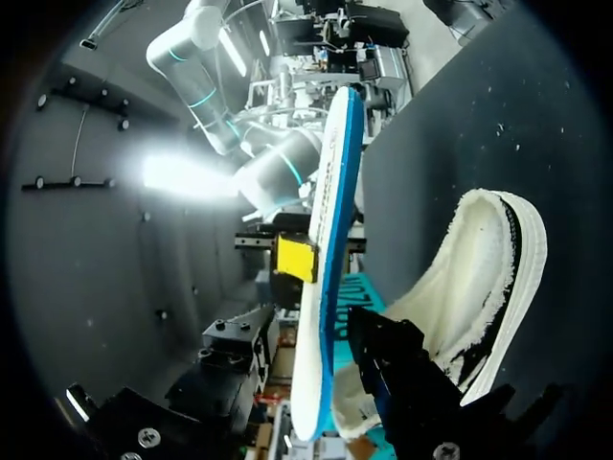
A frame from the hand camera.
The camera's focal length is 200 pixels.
How far off is the blue-backed insole at (330, 211) from whoever took this picture?
[A] 125 millimetres [B] 89 millimetres
Answer: B
How far off is the shoe at (480, 279) from whoever took this picture?
[A] 129 millimetres [B] 82 millimetres [C] 202 millimetres
Answer: A
How far off is the spot at (255, 143) from whoever took this picture?
[A] 776 millimetres [B] 241 millimetres [C] 134 millimetres [D] 432 millimetres
Answer: D
How far off is the spot at (276, 147) from whoever took this picture?
[A] 190 millimetres [B] 341 millimetres
Answer: B
How far off is the spot at (153, 282) from whoever took this picture?
[A] 784 millimetres [B] 2146 millimetres [C] 1297 millimetres
Answer: B
How far off is the spot at (424, 310) from whoever took this picture?
[A] 264 millimetres [B] 147 millimetres [C] 45 millimetres [D] 82 millimetres
Answer: B
How much distance separates the camera from the spot at (223, 286)?
[A] 6219 millimetres [B] 9151 millimetres [C] 4226 millimetres
Answer: C
